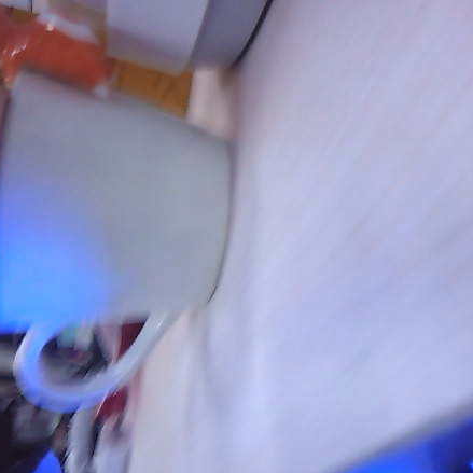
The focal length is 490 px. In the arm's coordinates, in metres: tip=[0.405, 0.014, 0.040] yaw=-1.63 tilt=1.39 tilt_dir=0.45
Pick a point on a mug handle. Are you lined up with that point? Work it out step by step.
Mug handle: pixel (65, 398)
Going straight down, the gripper lands at: (300, 451)
Gap right in the picture ≈ -0.133 m
Gap up in the picture ≈ 0.030 m
Picture right, in the arm's axes = (cos(yaw), sin(yaw)) = (cos(-1.63), sin(-1.63)) = (-0.059, -0.998)
Picture up, in the arm's axes = (-sin(yaw), cos(yaw)) = (0.998, -0.059)
Move = gap right * picture right + gap up * picture up = -0.133 * (-0.059, -0.998) + 0.030 * (0.998, -0.059) = (0.038, 0.131) m
Goal = tip + move = (0.405, 0.014) + (0.038, 0.131) = (0.443, 0.145) m
Distance to move = sqrt(0.038^2 + 0.131^2) = 0.136 m
Lined up (within 0.02 m)? 0.136 >= 0.02, so no
